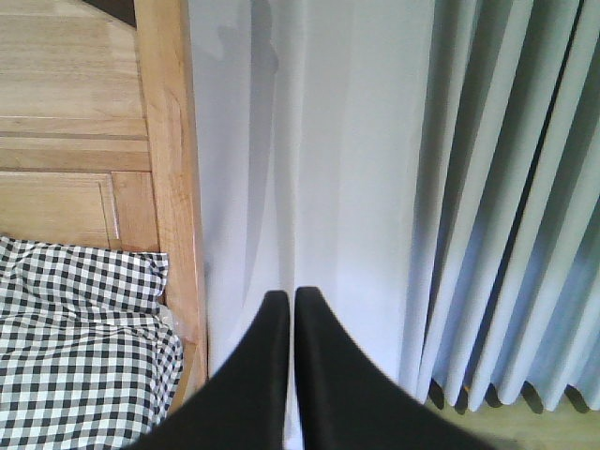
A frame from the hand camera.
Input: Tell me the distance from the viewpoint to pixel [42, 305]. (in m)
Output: 0.722 m.
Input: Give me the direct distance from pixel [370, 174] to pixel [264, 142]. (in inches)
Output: 8.1 in.
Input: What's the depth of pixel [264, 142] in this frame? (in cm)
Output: 86.9 cm.
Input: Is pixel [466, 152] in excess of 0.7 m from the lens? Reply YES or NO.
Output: YES.
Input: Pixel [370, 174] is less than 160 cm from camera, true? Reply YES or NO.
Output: YES.
